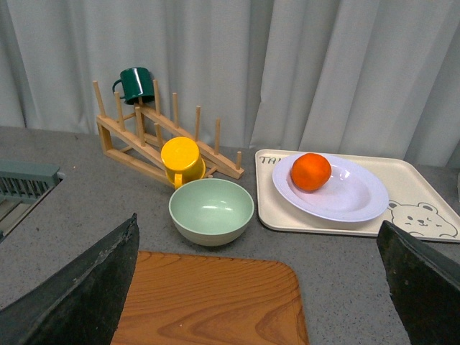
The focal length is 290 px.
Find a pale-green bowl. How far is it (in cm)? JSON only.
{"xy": [211, 210], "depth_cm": 52.1}
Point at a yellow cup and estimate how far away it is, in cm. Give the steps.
Position in the image: (181, 157)
Edges: (173, 138), (190, 181)
Size in pixels = sqrt((190 - 173)^2 + (181 - 138)^2) = 46 px
True size ≈ 8.3 cm
Depth = focal length * true size / size in pixels = 290 * 8.3 / 46 = 52.3 cm
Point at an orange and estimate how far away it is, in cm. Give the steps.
Position in the image: (310, 170)
Edges: (296, 185), (325, 157)
Size in pixels = sqrt((325 - 296)^2 + (185 - 157)^2) = 40 px
True size ≈ 7.9 cm
Depth = focal length * true size / size in pixels = 290 * 7.9 / 40 = 57.3 cm
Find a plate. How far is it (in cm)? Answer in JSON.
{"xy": [353, 195], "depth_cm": 60.0}
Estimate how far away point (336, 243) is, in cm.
48.4
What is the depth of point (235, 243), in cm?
46.9
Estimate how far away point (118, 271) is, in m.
0.083
